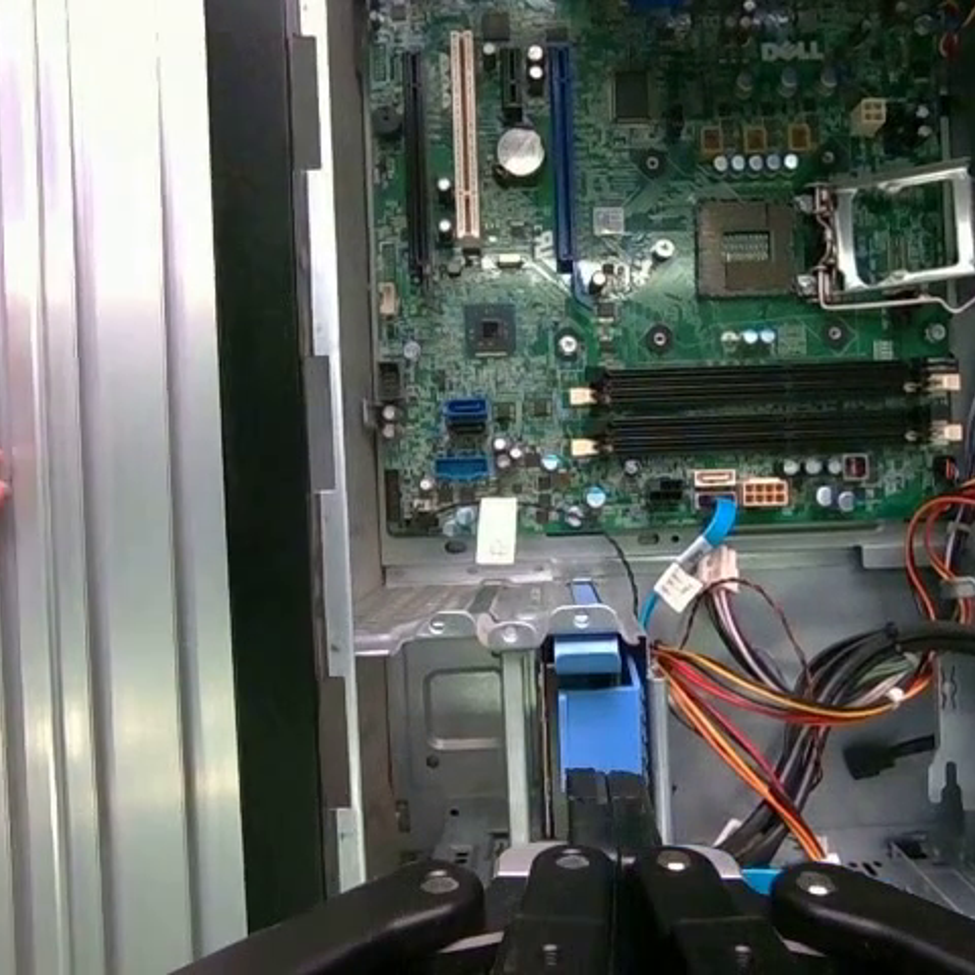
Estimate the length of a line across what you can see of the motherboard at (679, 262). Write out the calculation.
Real size ≈ 24.7 cm
Endpoints: (374, 268), (952, 258)
Size in pixels = √((952 − 374)² + (268 − 258)²) = 578 px
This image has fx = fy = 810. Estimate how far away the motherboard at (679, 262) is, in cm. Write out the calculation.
Depth = focal length × real size / size in pixels = 810 × 24.7 / 578 = 34.6 cm
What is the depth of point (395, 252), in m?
0.343
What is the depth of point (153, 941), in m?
0.365
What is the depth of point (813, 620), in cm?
35.9
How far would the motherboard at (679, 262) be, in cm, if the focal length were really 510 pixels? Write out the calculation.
Depth = focal length × real size / size in pixels = 510 × 24.7 / 578 = 21.8 cm
